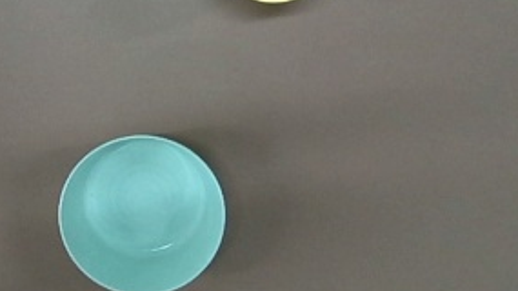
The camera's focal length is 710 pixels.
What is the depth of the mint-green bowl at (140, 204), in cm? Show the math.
Real size ~ 12.0 cm
Edges: (84, 272), (199, 157)
Apparent size = sqrt((199 - 84)**2 + (272 - 157)**2) = 163 px
Distance = focal length * real size / apparent size = 710 * 12.0 / 163 = 52.3 cm
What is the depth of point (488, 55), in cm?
53.7
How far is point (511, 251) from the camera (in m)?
0.555
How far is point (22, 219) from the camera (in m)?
0.554
